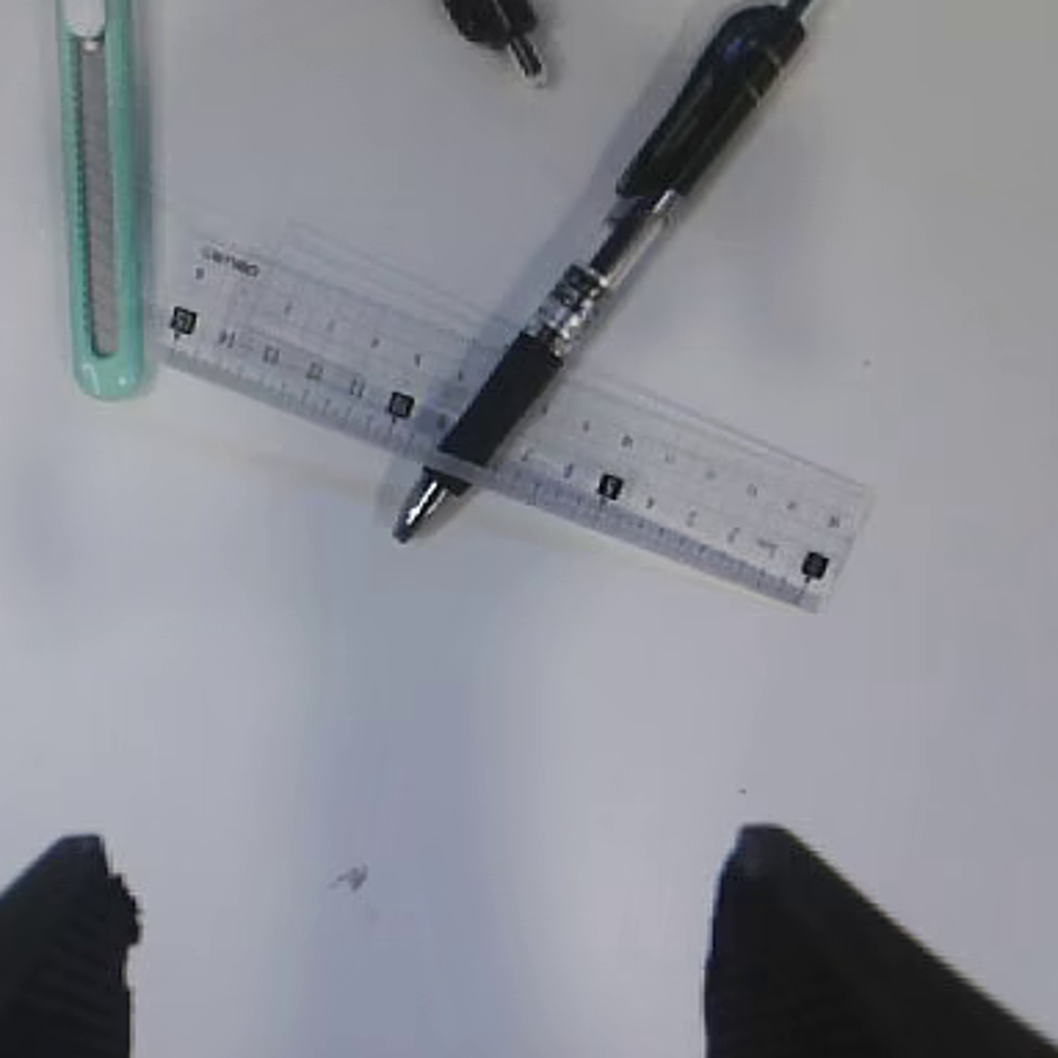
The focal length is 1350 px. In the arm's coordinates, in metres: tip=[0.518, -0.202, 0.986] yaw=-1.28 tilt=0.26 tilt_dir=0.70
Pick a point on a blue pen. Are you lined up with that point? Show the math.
Blue pen: at (598, 266)
Going straight down, the gripper lands at: (479, 542)
Offset right in the image ~ 0.026 m
Offset up in the image ~ 0.062 m
Image right, in the arm's axes = (cos(yaw), sin(yaw)) = (cos(-1.28), sin(-1.28)) = (0.287, -0.958)
Image up, in the arm's axes = (-sin(yaw), cos(yaw)) = (0.958, 0.287)
Move = offset right * image right + offset up * image up = 0.026 * (0.287, -0.958) + 0.062 * (0.958, 0.287) = (0.067, -0.007) m
Target = tip + move = (0.518, -0.202) + (0.067, -0.007) = (0.585, -0.209) m
Distance to move = sqrt(0.067**2 + (-0.007)**2) = 0.067 m
Lined up (within 0.02 m)? 0.067 >= 0.02, so no
